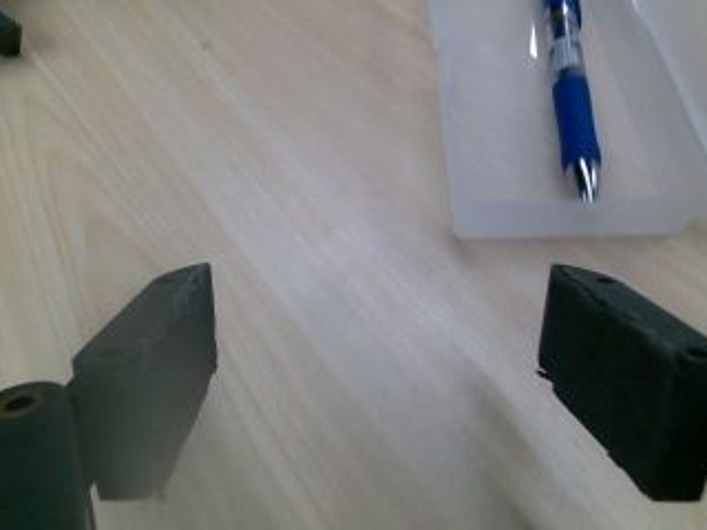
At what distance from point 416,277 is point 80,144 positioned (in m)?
0.145

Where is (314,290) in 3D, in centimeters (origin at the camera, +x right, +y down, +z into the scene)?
(-1.2, 0.8, 14.9)

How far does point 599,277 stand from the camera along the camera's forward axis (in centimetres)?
9.1

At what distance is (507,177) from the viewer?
0.543 ft

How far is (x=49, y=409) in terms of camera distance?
5.8 cm

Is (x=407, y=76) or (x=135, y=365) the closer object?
(x=135, y=365)

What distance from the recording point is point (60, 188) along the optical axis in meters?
0.178

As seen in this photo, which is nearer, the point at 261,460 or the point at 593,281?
the point at 593,281

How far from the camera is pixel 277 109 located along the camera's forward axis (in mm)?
190

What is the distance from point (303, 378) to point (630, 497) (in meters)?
0.086

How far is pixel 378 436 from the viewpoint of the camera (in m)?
0.126

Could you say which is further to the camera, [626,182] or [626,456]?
[626,182]

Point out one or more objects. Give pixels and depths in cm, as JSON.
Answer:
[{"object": "case", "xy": [489, 166], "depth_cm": 16.8}, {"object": "pen", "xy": [568, 93], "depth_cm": 16.9}]

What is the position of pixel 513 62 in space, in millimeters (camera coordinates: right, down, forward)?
(64, -81, 194)

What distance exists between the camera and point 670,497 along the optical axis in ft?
0.236

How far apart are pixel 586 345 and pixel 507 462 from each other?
0.166 ft

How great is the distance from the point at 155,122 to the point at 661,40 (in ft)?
0.676

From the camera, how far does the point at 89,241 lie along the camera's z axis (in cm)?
16.5
